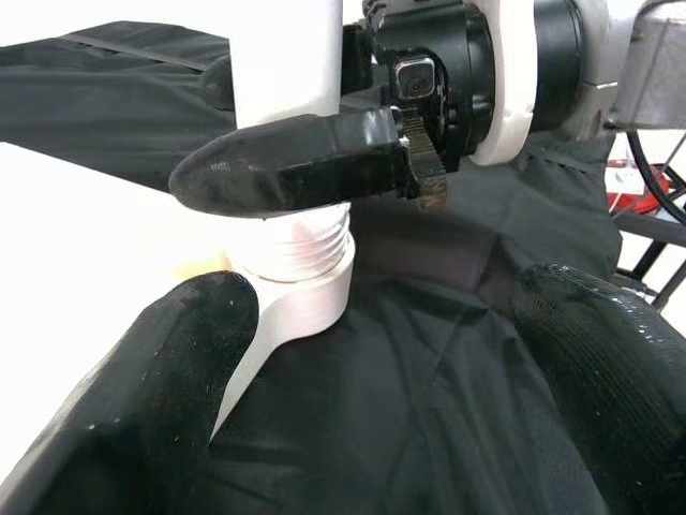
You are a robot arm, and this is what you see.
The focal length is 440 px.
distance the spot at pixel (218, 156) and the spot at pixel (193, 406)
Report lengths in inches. Just about 2.5 inches.
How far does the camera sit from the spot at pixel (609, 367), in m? Around 0.066 metres.
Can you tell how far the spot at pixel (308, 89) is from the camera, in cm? Its depth is about 12.4 centimetres.
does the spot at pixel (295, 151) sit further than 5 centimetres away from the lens Yes
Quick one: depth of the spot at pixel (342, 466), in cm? The depth is 16.5 centimetres.
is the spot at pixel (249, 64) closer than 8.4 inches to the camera Yes
